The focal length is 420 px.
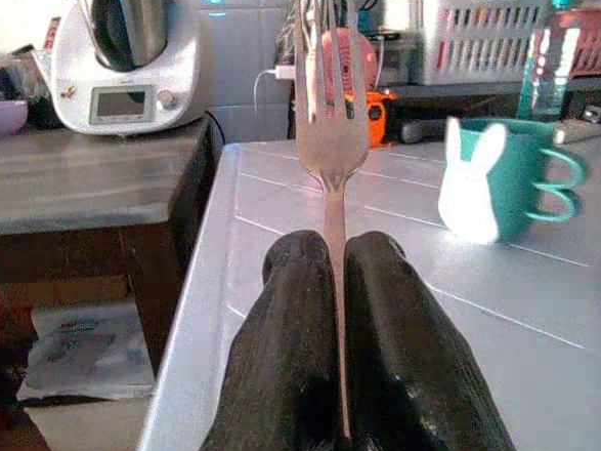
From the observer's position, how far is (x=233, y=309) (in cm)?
27.2

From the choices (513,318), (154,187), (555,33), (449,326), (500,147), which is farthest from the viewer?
(555,33)

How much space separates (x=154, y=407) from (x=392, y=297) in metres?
0.172

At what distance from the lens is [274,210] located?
1.445ft

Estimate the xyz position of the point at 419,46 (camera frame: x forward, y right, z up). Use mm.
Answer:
(760, 216, 325)

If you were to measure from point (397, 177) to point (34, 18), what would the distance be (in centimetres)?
96.1

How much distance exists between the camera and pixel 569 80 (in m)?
0.797

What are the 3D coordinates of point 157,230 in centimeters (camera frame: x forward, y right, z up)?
(47.8, -16.7, -0.5)

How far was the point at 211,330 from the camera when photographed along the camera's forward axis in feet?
0.827

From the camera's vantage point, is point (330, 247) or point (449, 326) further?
point (330, 247)

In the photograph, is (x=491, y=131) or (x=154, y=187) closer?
(x=491, y=131)

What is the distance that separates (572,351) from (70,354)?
3.168 ft

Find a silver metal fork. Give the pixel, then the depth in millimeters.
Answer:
[331,141], 130 millimeters

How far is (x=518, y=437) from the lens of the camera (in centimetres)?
18.0

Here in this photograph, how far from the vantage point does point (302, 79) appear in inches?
5.44

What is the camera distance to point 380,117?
66.7cm

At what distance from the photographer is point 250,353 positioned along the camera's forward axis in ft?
0.208

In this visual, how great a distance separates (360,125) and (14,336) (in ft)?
4.062
